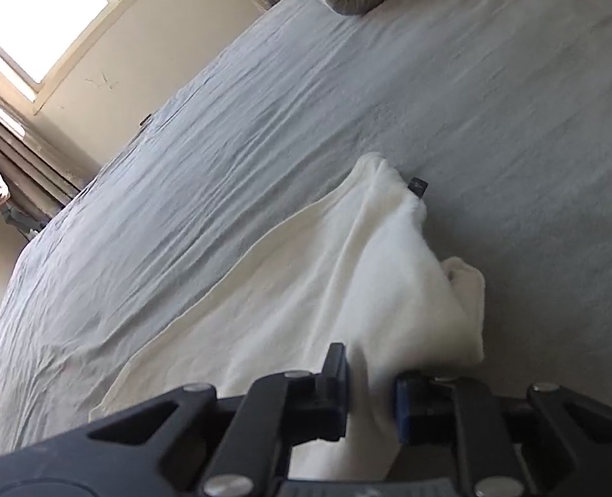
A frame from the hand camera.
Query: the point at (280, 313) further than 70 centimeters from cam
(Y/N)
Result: N
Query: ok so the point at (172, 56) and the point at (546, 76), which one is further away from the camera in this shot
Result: The point at (172, 56)
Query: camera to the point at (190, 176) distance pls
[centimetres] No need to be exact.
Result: ~67 centimeters
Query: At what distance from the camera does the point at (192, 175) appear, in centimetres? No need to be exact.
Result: ~66 centimeters
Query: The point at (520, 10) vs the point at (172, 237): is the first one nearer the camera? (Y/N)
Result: Y
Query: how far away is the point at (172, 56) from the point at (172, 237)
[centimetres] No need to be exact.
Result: ~207 centimeters
